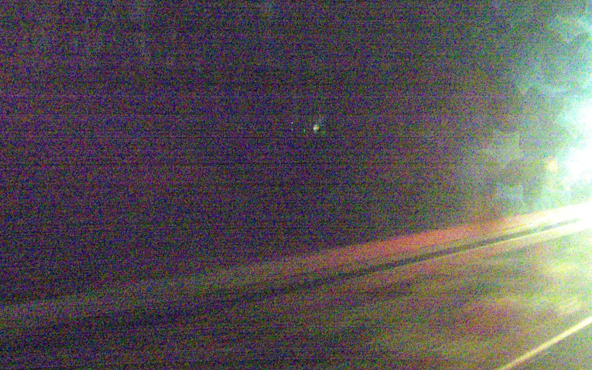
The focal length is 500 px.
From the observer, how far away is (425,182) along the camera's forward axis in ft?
26.9

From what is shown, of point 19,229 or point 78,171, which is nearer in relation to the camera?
point 78,171

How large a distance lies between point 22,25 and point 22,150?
335 inches

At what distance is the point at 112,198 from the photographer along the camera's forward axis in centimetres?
600

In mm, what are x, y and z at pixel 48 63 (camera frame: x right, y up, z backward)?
(-6007, 2885, -12654)

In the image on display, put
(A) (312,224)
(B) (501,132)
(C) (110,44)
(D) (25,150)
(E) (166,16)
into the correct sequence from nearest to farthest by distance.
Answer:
(D) (25,150) → (B) (501,132) → (E) (166,16) → (A) (312,224) → (C) (110,44)

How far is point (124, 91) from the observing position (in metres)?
14.7

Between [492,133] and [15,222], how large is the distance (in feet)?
23.7

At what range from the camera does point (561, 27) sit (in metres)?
44.2

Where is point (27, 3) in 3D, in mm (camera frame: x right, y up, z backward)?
(-6505, 4279, -12517)

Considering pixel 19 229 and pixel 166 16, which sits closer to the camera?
pixel 19 229

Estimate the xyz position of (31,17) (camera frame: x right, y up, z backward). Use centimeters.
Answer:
(-643, 397, -1258)

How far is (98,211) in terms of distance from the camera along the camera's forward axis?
554 centimetres

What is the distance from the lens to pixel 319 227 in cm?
2980

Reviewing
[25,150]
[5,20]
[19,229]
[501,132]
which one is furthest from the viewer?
[5,20]

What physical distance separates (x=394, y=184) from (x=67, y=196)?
233 inches

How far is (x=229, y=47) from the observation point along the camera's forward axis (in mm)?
21112

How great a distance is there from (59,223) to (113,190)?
707 millimetres

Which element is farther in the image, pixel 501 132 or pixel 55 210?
pixel 501 132

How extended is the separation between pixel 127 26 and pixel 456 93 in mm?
56999

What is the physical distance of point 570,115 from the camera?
36.1 ft

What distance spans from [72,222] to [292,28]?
10.1 metres

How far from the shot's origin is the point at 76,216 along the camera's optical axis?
236 inches
